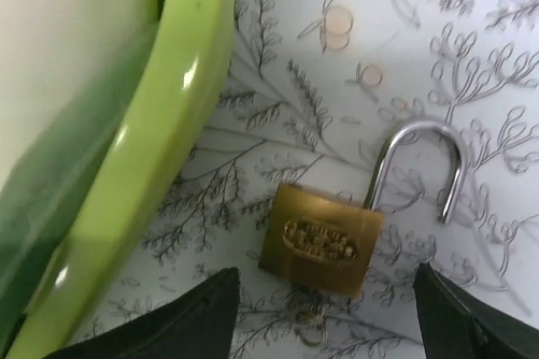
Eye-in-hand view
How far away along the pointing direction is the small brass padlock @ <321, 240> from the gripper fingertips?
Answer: About 0.006 m
